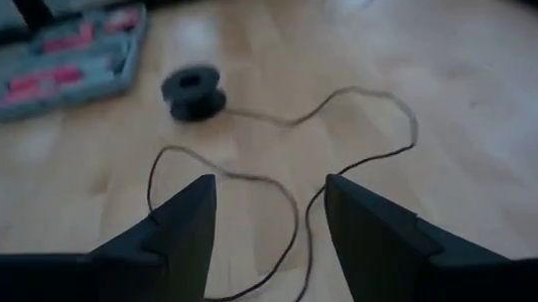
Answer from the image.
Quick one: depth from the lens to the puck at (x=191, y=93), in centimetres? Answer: It's 34.9 cm away.
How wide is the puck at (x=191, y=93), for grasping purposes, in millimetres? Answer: I'd estimate 57 mm.
